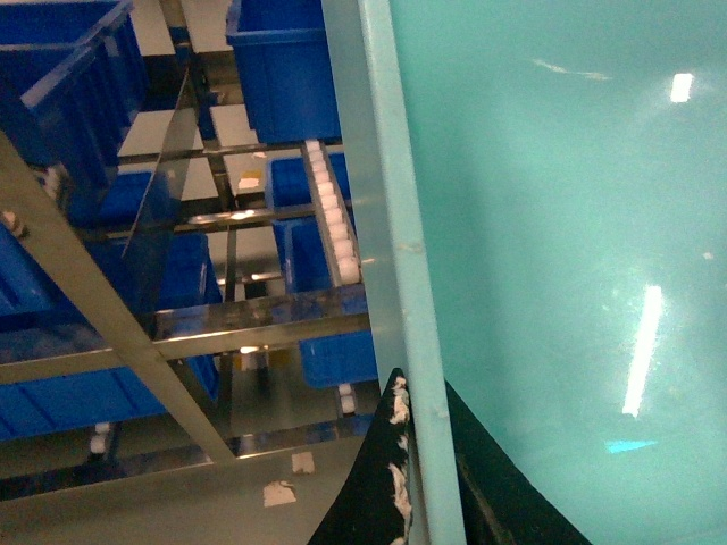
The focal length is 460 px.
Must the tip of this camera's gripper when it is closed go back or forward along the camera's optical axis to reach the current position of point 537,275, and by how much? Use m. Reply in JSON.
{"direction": "forward", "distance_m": 0.068}

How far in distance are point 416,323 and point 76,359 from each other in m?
0.432

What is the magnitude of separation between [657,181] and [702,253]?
0.108ft

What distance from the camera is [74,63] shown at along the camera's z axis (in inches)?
21.67

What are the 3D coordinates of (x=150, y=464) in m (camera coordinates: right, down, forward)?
(-0.346, 0.289, 0.722)

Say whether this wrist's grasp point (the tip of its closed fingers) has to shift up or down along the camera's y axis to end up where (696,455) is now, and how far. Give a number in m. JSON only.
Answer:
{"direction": "down", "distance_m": 0.040}

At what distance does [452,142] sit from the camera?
0.550 ft

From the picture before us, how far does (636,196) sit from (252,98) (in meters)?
0.654

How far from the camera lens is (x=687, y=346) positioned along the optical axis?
0.171 metres

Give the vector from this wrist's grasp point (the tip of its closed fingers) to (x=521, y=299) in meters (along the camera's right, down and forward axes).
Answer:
(0.045, -0.016, 0.066)

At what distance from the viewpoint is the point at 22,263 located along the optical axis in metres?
0.375

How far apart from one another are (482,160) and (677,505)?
0.139 metres

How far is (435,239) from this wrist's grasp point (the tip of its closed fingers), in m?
0.075

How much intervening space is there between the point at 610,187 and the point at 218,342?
1.175 ft

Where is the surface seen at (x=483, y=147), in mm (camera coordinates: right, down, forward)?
(40, -49, 170)

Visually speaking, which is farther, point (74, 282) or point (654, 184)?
point (74, 282)

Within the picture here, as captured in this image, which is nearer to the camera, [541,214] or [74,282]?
[541,214]

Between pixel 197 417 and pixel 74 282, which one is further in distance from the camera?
pixel 197 417

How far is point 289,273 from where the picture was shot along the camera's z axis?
0.860m

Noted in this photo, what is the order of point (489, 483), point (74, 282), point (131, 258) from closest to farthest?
point (489, 483)
point (74, 282)
point (131, 258)

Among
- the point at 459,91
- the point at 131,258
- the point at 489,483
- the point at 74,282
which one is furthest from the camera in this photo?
the point at 131,258

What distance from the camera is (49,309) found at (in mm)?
421

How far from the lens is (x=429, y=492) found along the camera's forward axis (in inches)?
2.88

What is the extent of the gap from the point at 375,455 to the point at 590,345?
0.403 ft

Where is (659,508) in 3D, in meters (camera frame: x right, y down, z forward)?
(0.099, 0.079, 0.159)

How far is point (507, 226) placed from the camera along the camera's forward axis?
17.0 centimetres

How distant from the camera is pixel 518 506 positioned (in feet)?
0.211
